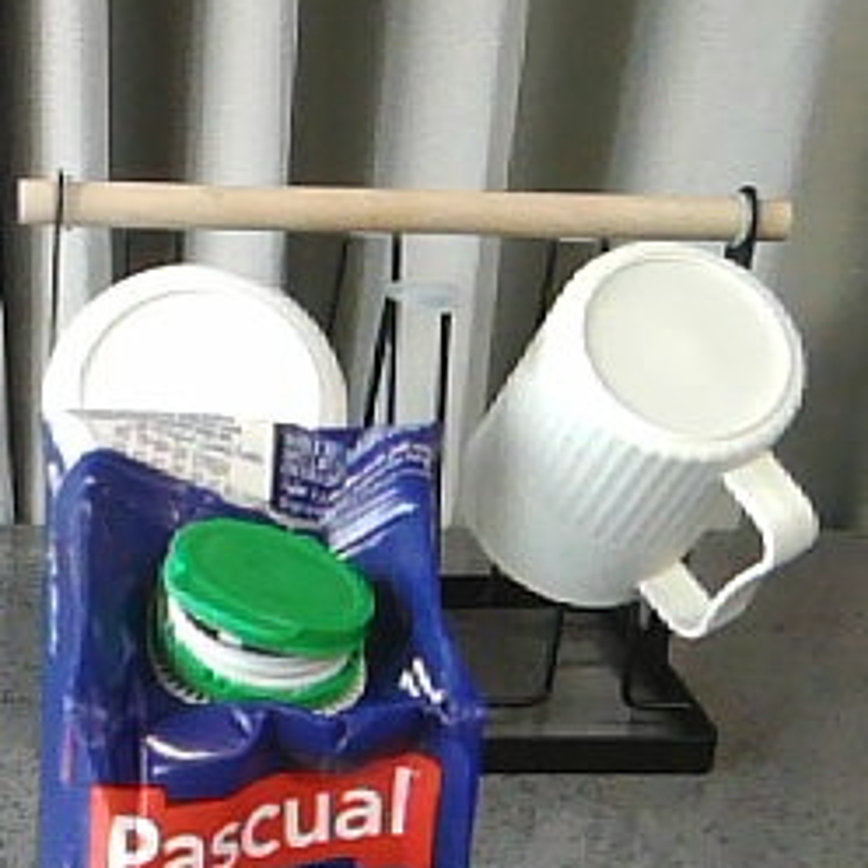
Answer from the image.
**Is the cup at [649, 404] more than 21 cm wide, edge to edge?
[A] Yes
[B] No**
B

**Camera distance of the cup at [649, 404]?
[A] 30.0 cm
[B] 18.5 cm
[C] 48.8 cm**
C

